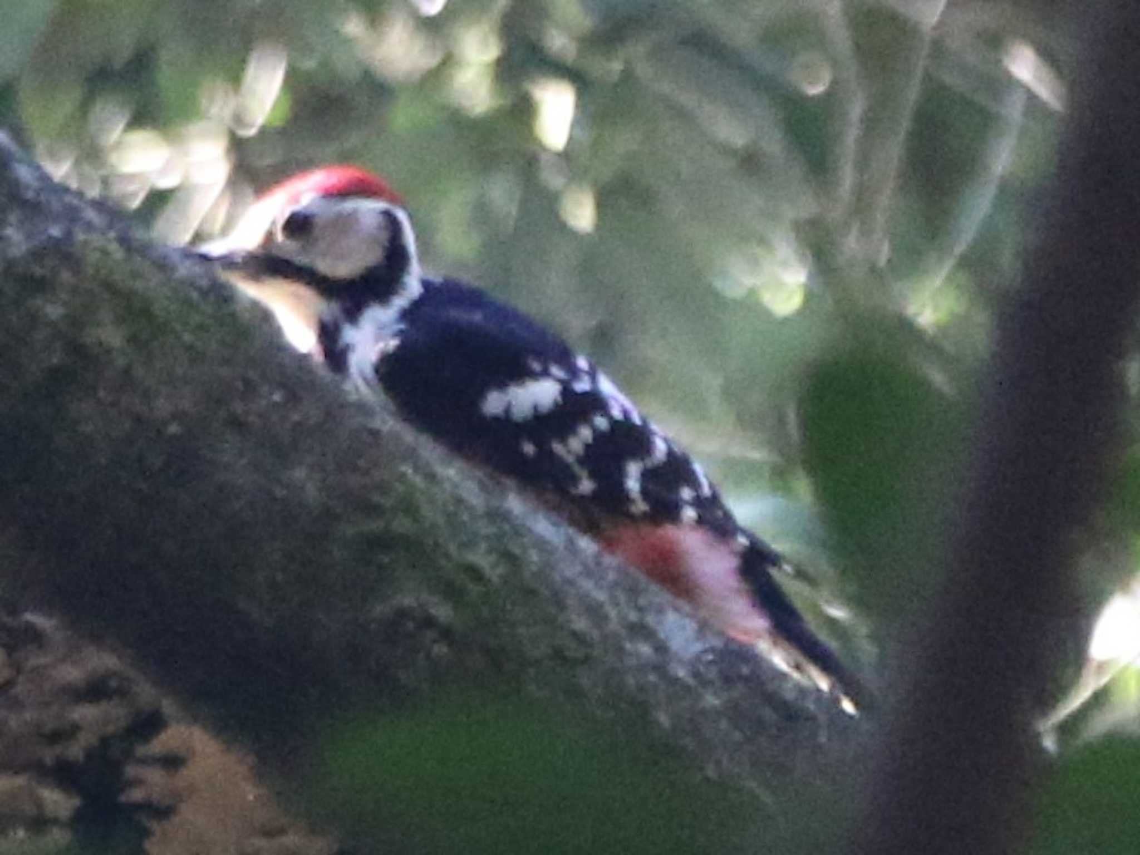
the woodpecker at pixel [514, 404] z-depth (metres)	0.786
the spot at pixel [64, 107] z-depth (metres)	0.866
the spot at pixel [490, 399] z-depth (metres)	0.786
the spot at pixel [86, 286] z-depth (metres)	0.504
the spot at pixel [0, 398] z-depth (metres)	0.486
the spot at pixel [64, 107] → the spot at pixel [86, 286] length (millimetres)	374
